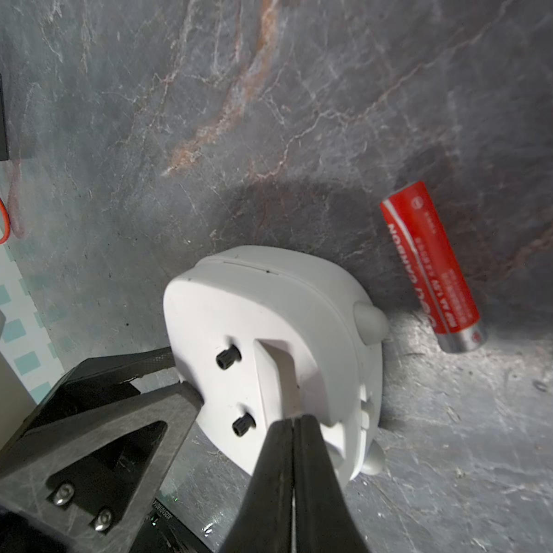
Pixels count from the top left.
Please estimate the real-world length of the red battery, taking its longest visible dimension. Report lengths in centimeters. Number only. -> 4.7
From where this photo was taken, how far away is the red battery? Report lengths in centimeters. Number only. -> 8.6
